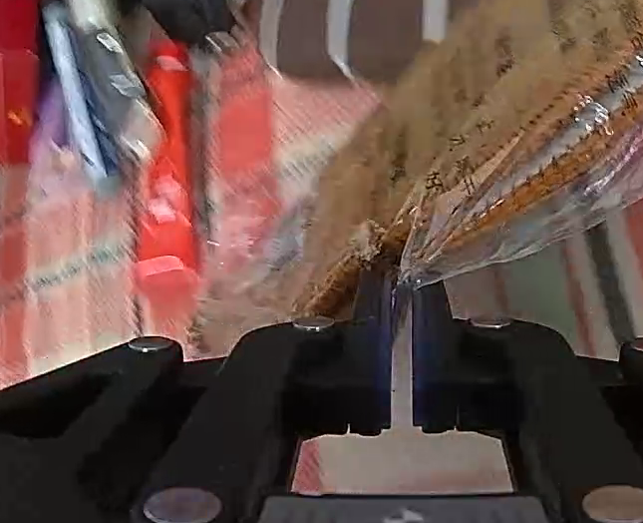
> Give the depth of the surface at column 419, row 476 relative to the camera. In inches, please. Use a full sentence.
In this image, the depth of the surface at column 419, row 476 is roughly 8.9 in.
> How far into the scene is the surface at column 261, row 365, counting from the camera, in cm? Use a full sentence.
From where the picture was taken, the surface at column 261, row 365 is about 9.0 cm away.
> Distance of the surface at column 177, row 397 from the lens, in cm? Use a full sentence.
The range from the camera to the surface at column 177, row 397 is 9.2 cm.
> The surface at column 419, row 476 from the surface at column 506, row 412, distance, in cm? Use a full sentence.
The distance separating the surface at column 419, row 476 and the surface at column 506, row 412 is roughly 14.4 cm.
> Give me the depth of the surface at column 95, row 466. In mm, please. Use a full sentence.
In this image, the depth of the surface at column 95, row 466 is roughly 71 mm.
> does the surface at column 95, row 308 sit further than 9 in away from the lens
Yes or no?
yes
